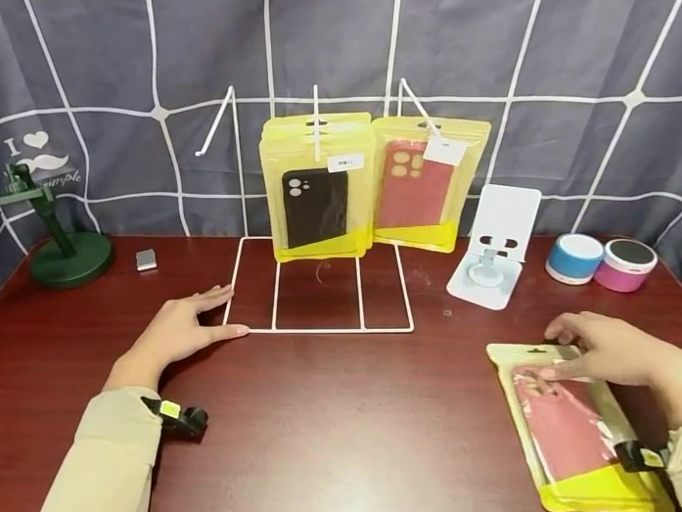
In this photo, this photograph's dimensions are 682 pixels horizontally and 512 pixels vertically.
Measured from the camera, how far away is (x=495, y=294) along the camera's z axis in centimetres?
69.0

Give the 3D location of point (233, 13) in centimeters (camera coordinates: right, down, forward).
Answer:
(-12.7, -32.1, 52.9)

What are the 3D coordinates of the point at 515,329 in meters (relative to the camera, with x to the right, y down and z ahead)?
(0.227, 0.106, 0.644)

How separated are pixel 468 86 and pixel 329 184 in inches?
9.95

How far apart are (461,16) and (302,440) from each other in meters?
0.570

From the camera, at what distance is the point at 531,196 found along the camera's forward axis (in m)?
0.624

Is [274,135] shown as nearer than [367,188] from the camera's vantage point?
Yes

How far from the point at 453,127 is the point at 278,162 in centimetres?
18.9

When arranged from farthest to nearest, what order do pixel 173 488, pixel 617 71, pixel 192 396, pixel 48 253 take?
pixel 48 253
pixel 617 71
pixel 192 396
pixel 173 488

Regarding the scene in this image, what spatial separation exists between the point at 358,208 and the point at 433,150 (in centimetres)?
11.4

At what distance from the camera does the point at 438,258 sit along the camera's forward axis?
0.749 meters

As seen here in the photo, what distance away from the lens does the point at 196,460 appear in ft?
1.633

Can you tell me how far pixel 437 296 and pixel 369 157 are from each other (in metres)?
0.284

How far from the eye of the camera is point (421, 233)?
0.616 metres

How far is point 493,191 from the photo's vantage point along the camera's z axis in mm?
631

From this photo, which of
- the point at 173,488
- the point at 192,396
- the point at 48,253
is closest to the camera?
the point at 173,488

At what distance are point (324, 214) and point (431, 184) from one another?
12.9cm

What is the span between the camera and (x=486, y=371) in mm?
589

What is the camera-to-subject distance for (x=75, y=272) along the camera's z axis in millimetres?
687

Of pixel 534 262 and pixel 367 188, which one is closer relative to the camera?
pixel 367 188

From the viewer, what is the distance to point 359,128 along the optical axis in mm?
491

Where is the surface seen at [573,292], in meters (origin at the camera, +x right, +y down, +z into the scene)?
(0.326, 0.055, 0.700)

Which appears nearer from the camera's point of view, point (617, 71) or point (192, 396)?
point (192, 396)
